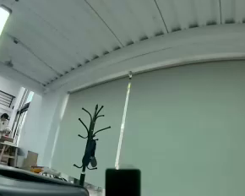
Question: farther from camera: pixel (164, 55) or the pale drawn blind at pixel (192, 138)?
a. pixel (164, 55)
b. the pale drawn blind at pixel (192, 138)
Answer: a. pixel (164, 55)

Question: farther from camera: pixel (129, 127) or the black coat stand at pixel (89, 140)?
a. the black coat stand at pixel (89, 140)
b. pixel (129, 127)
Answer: b. pixel (129, 127)

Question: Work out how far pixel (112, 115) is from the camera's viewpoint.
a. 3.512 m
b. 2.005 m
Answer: b. 2.005 m

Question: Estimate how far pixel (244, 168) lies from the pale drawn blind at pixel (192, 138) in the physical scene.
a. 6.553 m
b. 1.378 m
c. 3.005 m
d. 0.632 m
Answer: d. 0.632 m

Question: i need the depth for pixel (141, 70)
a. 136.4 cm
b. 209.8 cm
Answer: b. 209.8 cm

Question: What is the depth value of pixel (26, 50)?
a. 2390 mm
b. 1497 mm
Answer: a. 2390 mm

